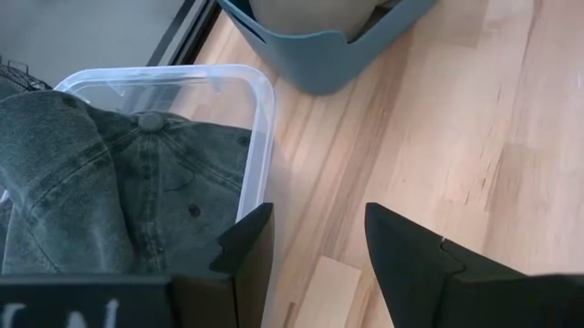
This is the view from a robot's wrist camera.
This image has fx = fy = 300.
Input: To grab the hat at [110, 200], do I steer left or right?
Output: Left, I think.
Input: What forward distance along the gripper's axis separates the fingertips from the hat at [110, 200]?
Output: 0.053 meters ahead.
